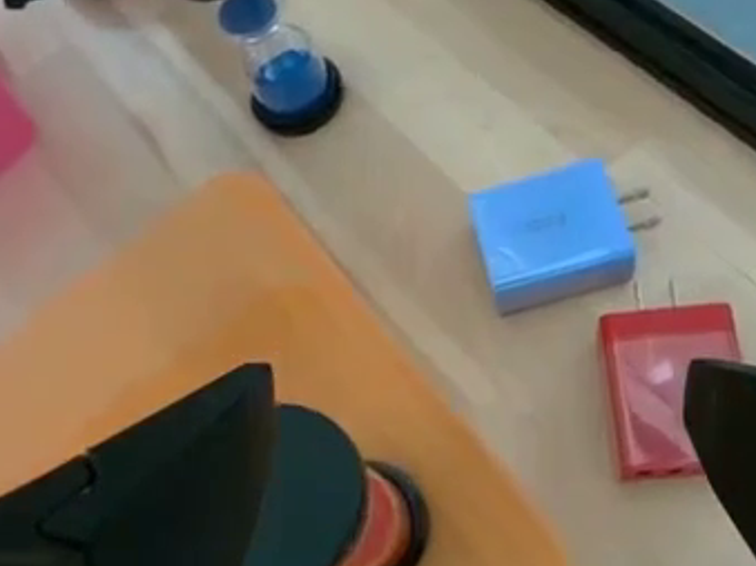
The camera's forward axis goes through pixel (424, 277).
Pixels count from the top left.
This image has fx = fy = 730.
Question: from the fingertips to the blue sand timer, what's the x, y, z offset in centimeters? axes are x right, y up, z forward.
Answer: (-6.7, 10.5, 23.1)

